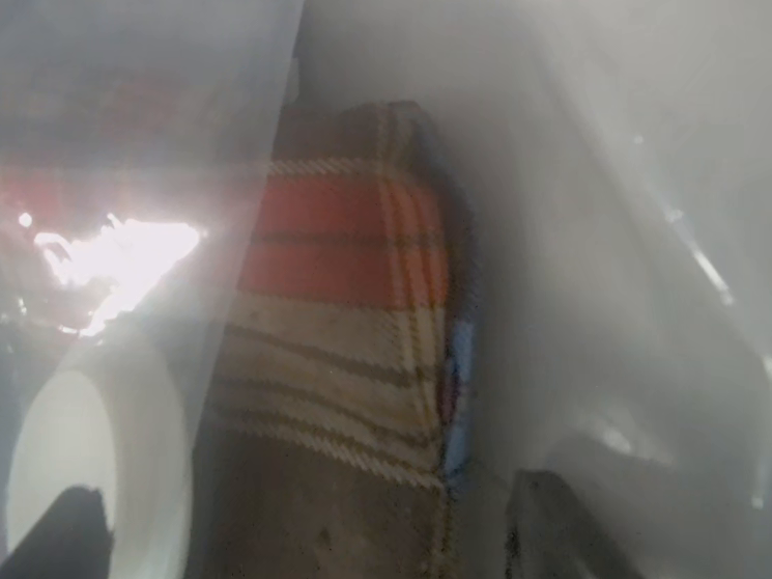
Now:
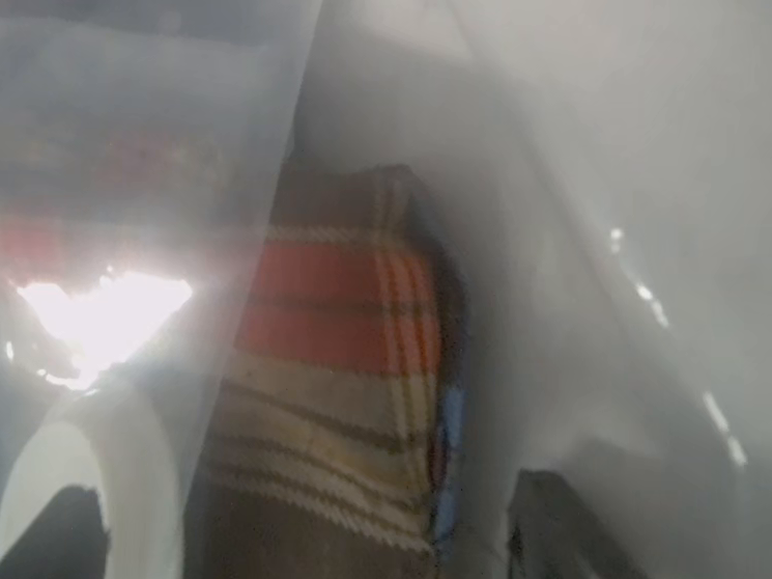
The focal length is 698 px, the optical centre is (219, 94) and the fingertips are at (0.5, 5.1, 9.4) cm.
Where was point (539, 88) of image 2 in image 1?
[554, 8]
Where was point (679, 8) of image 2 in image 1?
out of view
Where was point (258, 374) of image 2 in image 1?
[262, 314]
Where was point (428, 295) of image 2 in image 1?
[435, 226]
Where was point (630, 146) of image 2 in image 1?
[654, 62]
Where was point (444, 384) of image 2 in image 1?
[452, 318]
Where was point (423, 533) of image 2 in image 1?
[432, 469]
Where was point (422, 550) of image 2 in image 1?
[431, 486]
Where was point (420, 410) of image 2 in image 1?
[427, 344]
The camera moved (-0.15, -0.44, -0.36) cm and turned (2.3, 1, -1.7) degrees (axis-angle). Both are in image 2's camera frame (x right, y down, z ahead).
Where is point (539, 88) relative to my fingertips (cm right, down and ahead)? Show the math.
Match in image 1: (554, 8)
Lens distortion: small, but non-square pixels can throw off triangulation
Depth by eye ≈ 9.4 cm
Right of the camera = (x - centre x) × depth / focal length = (539 - 219) × 9.4 / 698 = 4.3 cm
Down from the camera = (y - centre y) × depth / focal length = (88 - 94) × 9.4 / 698 = -0.1 cm
From the fingertips = (right, down, depth) - fingertips = (4.3, -0.1, 9.4) - (0.5, 5.1, 9.4) = (3.8, -5.2, 0.0) cm
Would the fingertips close on that exact spot? no
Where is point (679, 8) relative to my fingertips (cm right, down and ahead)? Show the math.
Match in image 1: out of view, so can't triangulate
Depth by eye ≈ 7.9 cm
Right of the camera = (x - centre x) × depth / focal length = (679 - 219) × 7.9 / 698 = 5.2 cm
Down from the camera = (y - centre y) × depth / focal length = (8 - 94) × 7.9 / 698 = -1.0 cm
From the fingertips = (right, down, depth) - fingertips = (5.2, -1.0, 7.9) - (0.5, 5.1, 9.4) = (4.7, -6.1, -1.5) cm
Would the fingertips close on that exact spot? no
